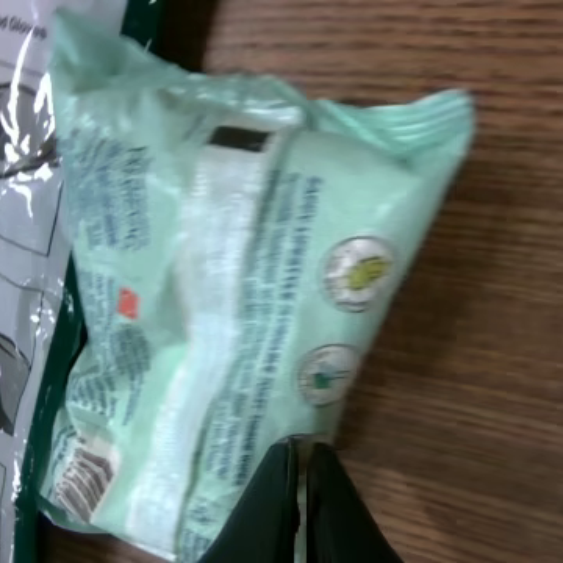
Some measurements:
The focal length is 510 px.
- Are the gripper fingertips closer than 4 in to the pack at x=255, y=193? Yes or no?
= yes
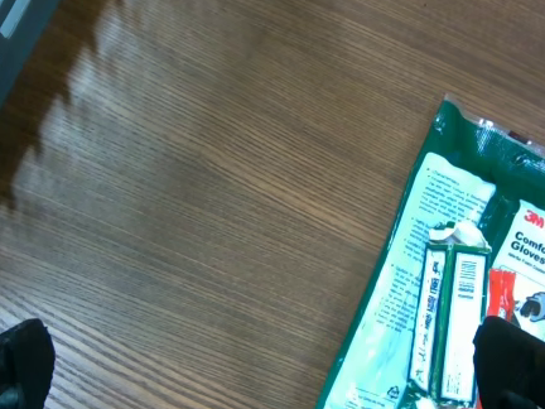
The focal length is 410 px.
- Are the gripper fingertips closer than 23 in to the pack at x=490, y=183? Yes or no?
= yes
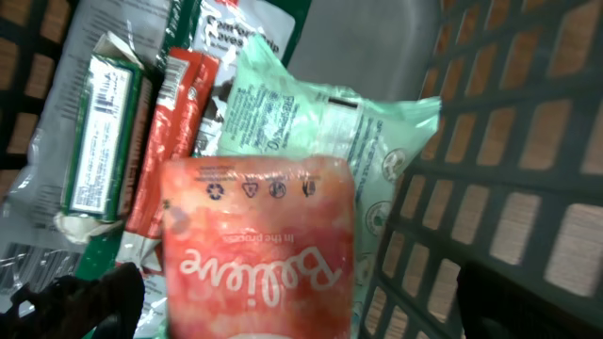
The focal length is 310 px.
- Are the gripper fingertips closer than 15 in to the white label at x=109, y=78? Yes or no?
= yes
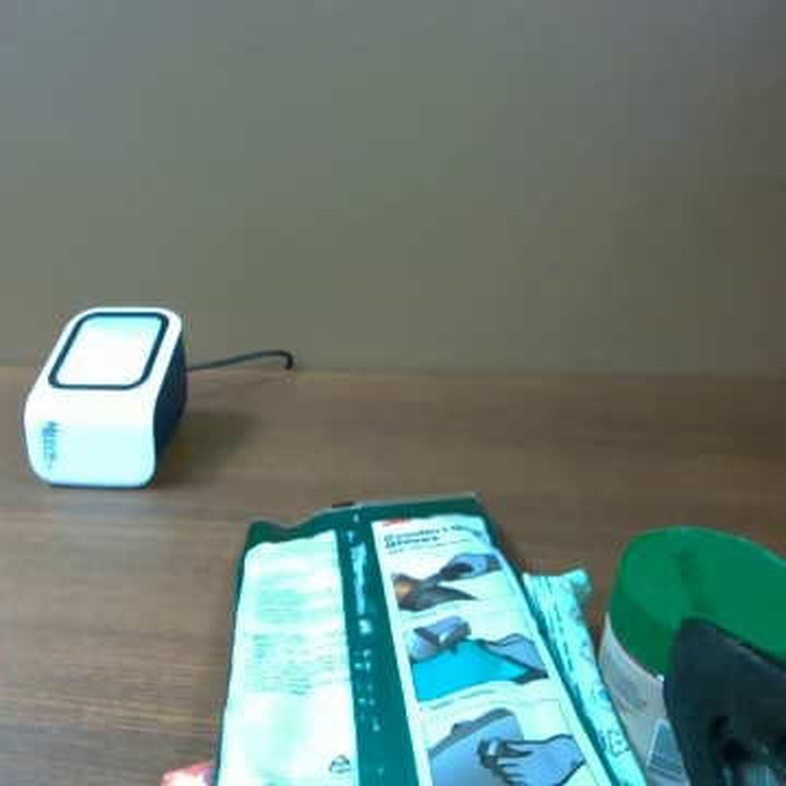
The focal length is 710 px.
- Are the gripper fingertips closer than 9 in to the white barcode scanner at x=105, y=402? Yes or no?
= no
